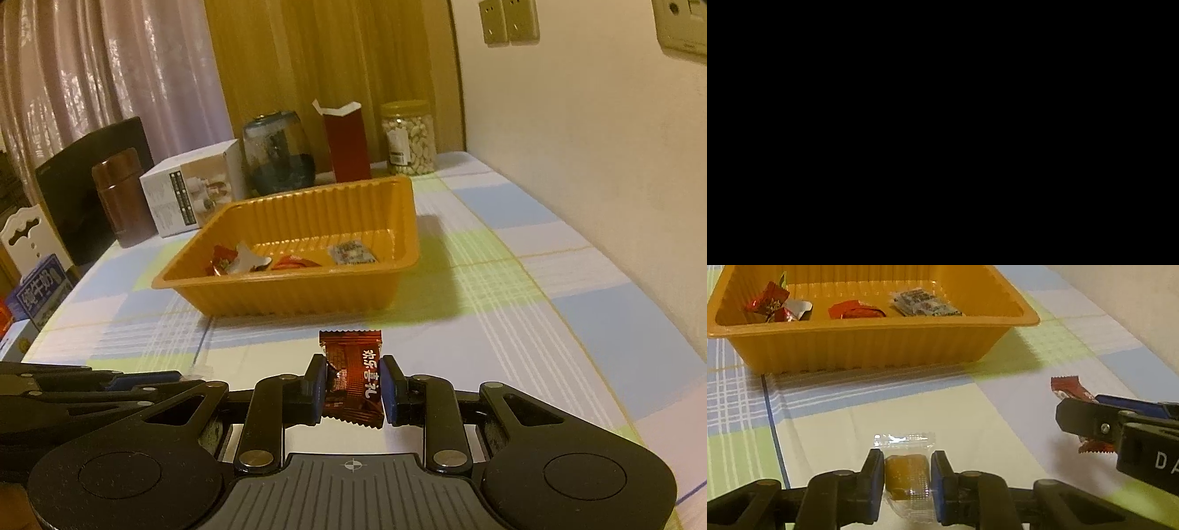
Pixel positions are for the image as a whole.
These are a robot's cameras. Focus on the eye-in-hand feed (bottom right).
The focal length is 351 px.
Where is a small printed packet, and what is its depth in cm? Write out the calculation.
Location: (925, 304)
Edge pixels: (893, 302), (949, 302)
Size in the image = 949 − 893 = 56 px
True size ≈ 5.9 cm
Distance = focal length × true size / size in the image = 351 × 5.9 / 56 = 37.0 cm
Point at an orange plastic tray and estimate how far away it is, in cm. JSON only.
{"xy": [867, 351], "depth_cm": 28.2}
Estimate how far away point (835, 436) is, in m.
0.25
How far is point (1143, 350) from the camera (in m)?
0.41
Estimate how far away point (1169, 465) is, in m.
0.10
